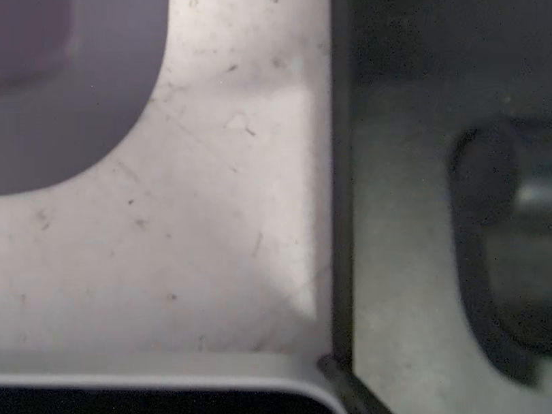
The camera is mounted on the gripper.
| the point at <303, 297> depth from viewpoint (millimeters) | 107 |
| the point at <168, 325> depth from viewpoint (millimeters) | 100 |
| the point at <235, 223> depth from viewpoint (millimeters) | 100 |
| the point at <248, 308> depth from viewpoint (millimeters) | 104 |
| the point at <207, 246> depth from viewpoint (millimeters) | 99 |
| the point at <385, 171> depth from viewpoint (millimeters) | 99 |
